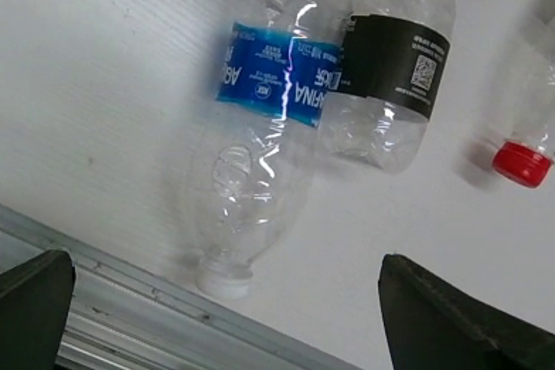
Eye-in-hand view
forward gripper travel left to the white QR code at (x=425, y=70):
15.5 centimeters
end effector lateral offset to the bottle at (x=377, y=112):
7.5 centimeters right
gripper advance needed to reach the bottle at (x=377, y=112):
13.9 centimeters
the black label at (x=392, y=58) ahead of fingertips along the gripper's pointing direction:
15.6 centimeters
TCP lateral offset to the black label at (x=392, y=58):
8.1 centimeters right
